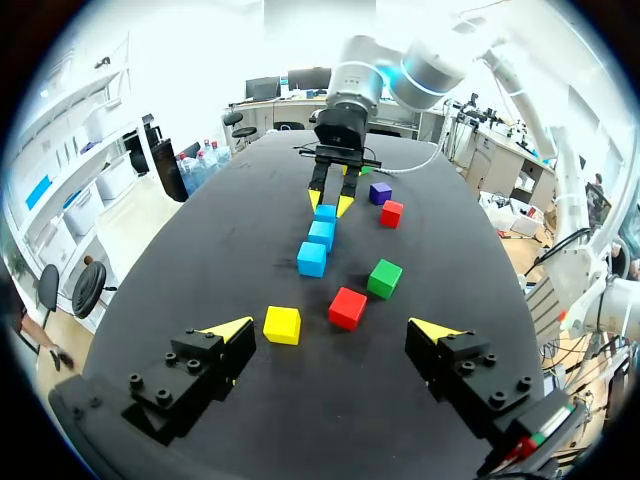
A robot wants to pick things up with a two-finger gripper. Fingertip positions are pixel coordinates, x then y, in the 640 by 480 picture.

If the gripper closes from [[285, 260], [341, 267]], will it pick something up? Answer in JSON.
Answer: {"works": true}

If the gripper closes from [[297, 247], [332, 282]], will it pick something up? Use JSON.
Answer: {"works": true}

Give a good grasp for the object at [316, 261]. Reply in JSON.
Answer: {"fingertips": [[293, 260], [332, 267]]}

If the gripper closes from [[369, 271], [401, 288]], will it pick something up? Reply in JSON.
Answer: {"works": true}

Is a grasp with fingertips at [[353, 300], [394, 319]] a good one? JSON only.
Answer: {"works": false, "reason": "misses"}

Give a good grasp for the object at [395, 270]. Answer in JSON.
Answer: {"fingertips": [[364, 274], [401, 292]]}

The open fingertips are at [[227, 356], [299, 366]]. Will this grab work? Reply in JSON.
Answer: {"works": false, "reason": "misses"}

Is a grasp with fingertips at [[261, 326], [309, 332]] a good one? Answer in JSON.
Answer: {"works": true}

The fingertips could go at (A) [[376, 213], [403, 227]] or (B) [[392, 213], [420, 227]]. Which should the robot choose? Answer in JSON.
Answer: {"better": "A", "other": "finger_hits_object"}

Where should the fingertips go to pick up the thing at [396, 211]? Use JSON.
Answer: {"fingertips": [[376, 213], [405, 222]]}

